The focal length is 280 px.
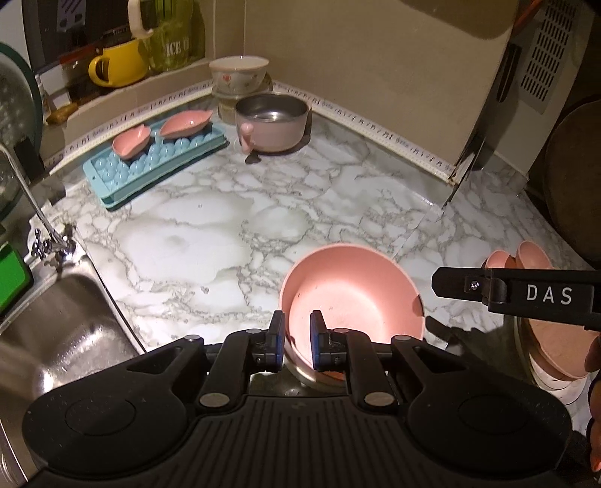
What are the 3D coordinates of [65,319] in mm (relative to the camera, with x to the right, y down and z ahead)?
(-314, 93, 277)

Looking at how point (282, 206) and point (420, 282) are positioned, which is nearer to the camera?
point (420, 282)

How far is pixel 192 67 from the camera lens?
0.438m

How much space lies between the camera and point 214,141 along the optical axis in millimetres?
432

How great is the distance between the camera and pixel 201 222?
0.357 m

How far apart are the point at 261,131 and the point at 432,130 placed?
26.2cm

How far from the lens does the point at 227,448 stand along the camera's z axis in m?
0.044

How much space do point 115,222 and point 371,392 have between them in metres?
0.405

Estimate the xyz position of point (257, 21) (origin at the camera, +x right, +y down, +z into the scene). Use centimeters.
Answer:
(-8.0, -45.8, 42.0)

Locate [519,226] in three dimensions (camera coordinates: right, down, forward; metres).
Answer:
(0.439, -0.048, 0.428)

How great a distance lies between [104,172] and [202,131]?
7.32 inches

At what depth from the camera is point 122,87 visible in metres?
0.371

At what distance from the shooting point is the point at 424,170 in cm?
39.7

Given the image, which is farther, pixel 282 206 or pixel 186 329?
pixel 282 206

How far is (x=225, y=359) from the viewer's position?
0.080 meters

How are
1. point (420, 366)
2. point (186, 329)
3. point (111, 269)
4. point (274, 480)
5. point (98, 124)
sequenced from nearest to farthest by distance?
point (274, 480)
point (420, 366)
point (186, 329)
point (111, 269)
point (98, 124)

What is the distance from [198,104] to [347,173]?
334 mm

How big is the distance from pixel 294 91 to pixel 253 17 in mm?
194

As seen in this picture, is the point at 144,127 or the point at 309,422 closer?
the point at 309,422

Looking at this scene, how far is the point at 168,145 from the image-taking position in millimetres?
414

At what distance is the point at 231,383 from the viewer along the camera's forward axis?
0.067 m

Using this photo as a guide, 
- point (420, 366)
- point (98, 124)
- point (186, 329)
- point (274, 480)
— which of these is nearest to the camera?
point (274, 480)

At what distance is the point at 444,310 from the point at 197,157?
0.434 metres
